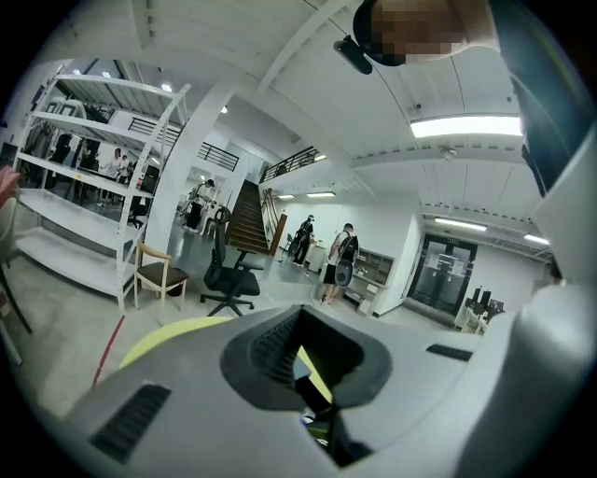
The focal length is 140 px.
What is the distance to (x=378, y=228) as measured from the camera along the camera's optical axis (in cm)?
291.9

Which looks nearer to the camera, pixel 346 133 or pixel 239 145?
pixel 346 133

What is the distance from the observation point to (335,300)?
2.85 metres

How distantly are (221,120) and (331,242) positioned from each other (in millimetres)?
6446

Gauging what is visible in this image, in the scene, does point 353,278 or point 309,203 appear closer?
point 353,278

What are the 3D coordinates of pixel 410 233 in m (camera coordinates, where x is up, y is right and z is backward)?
(0.089, 2.395, -2.539)

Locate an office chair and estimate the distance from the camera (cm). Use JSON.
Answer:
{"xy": [229, 276], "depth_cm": 131.7}

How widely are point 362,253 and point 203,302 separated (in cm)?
305.4

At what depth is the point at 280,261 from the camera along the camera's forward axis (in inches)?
136.28

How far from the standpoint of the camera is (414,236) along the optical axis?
276.9 centimetres

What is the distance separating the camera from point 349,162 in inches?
92.84

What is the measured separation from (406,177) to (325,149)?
1635 mm

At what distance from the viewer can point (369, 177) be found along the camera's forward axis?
2.71m

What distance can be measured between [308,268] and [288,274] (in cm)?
124.4

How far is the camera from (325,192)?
381.2 cm

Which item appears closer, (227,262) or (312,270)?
(227,262)

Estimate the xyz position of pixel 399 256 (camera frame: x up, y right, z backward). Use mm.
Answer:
(-363, 2006, -2434)

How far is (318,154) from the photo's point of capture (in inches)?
147.61
